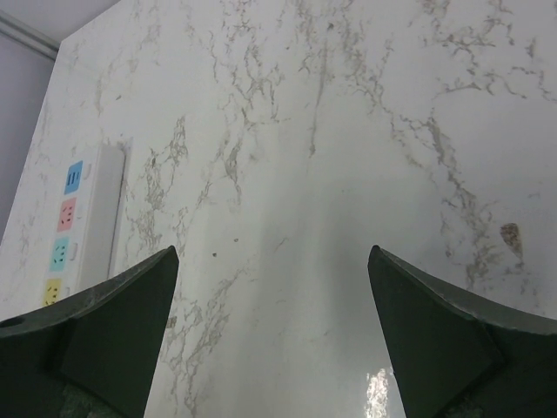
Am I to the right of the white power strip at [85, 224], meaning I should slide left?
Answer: Yes
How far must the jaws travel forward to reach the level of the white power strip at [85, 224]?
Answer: 12.2 cm
